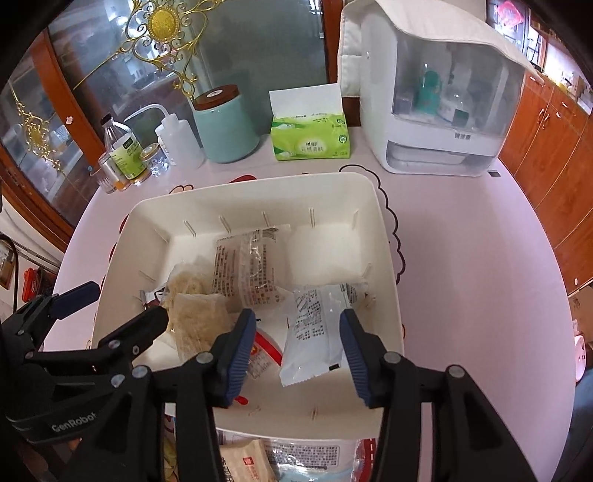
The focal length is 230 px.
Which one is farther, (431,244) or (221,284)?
(431,244)

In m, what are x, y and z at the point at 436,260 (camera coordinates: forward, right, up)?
(0.257, 0.182, -0.006)

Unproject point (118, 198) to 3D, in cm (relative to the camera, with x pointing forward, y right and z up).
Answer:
(41.9, -44.5, 14.1)

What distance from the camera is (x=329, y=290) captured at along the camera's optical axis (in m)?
0.206

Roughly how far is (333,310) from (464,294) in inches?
7.41

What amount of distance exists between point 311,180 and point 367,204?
0.215 ft

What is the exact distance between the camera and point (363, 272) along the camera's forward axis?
0.833ft

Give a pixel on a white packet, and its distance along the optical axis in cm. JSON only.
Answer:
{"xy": [315, 330], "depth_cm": 18.1}

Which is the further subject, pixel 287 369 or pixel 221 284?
pixel 221 284

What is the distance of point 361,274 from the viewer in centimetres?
25.7

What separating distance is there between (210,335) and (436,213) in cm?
33.6

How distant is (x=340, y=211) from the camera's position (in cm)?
27.1

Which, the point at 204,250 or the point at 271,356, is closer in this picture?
the point at 271,356

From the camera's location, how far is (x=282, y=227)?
0.296m

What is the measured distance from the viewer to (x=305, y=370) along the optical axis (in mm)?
170

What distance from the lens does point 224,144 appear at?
35.9 centimetres

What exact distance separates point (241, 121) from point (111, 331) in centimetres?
37.8

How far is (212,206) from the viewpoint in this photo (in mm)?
265
